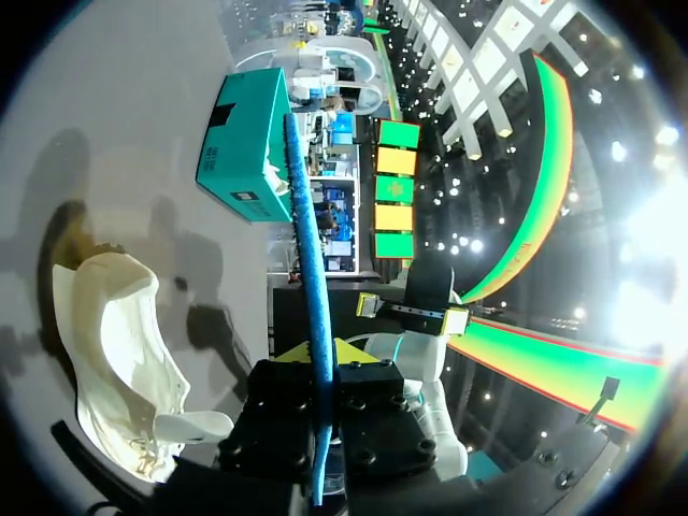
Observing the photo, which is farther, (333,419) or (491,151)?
(491,151)

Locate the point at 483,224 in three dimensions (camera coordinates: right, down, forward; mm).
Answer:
(3482, -789, 4562)

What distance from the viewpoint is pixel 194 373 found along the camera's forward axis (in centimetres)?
32.4

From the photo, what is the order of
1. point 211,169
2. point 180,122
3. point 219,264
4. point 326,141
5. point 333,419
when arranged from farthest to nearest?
1. point 326,141
2. point 219,264
3. point 211,169
4. point 180,122
5. point 333,419

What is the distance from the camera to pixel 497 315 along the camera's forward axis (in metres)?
4.139

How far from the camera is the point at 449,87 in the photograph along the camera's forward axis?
14.405 ft

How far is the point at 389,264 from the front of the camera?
6.945 metres

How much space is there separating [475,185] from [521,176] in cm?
146.2

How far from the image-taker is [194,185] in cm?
35.0

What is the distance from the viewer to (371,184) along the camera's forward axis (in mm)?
6875

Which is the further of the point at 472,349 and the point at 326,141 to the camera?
the point at 326,141

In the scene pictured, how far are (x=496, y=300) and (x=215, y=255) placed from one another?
554.0 centimetres

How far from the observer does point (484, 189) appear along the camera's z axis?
4.481 meters

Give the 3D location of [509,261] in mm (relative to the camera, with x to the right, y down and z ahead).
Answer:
(3353, 86, 3498)

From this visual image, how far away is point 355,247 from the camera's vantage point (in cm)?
668.5

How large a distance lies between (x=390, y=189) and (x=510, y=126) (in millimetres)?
4270

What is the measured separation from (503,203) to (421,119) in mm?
4185
